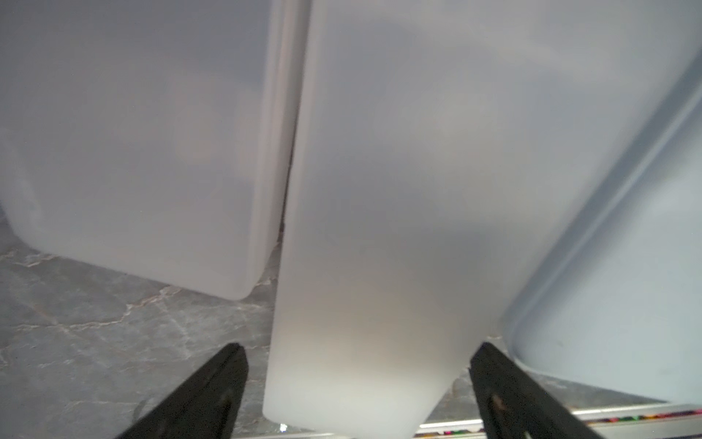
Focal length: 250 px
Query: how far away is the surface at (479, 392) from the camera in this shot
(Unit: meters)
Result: 0.090 meters.
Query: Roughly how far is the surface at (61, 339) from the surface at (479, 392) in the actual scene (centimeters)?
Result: Close to 21.3 centimeters.
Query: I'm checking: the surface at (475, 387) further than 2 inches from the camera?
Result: Yes
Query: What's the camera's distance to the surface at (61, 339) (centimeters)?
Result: Maybe 13.6 centimeters.
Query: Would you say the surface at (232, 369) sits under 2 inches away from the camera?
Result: No
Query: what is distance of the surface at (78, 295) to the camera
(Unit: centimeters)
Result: Roughly 11.8 centimeters from the viewpoint.
